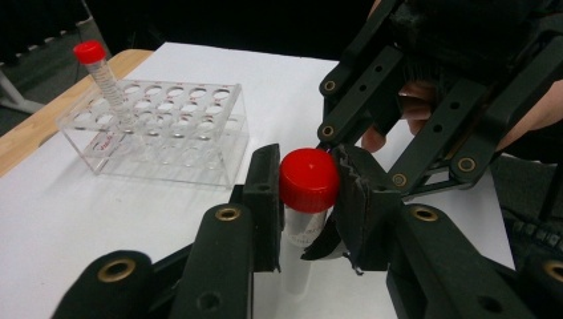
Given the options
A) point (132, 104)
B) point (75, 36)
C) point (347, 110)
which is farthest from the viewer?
point (75, 36)

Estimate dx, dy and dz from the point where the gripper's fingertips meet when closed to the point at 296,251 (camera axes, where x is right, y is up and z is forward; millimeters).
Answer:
(-3, -30, 5)

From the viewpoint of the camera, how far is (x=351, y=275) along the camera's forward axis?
228 millimetres

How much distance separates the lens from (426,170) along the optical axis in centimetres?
10.6

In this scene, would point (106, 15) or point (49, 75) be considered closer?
point (106, 15)

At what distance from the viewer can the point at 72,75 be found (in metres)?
1.656

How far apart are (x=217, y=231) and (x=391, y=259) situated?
0.149 feet

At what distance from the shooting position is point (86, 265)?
0.242 m

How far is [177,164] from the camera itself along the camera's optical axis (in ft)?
1.014

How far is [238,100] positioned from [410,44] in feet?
0.687

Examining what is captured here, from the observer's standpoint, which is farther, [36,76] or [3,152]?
[36,76]

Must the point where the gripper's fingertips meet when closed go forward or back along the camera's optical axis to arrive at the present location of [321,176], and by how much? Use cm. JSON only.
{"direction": "back", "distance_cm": 2.6}

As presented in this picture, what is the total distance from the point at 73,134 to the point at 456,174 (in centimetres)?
41.2

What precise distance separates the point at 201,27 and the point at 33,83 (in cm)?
114.1

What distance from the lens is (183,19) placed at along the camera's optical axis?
1.226 meters

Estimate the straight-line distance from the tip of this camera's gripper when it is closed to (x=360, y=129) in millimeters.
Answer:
43

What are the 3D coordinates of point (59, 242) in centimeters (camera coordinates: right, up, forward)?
(-19.9, -7.4, 25.6)

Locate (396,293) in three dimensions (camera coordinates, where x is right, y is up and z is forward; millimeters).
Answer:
(28, -33, 71)

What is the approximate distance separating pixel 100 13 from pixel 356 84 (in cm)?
144.0

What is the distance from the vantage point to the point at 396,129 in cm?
34.0

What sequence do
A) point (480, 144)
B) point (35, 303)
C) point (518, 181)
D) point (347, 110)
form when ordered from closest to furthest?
point (480, 144), point (347, 110), point (35, 303), point (518, 181)

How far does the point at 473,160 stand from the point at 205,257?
94mm

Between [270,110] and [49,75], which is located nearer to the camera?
[270,110]

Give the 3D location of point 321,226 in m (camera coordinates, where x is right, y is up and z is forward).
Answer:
(0.015, -0.025, 0.107)

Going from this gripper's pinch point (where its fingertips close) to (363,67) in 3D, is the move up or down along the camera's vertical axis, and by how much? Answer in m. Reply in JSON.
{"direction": "up", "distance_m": 0.051}

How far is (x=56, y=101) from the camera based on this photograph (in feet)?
1.446

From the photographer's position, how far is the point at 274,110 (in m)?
0.375
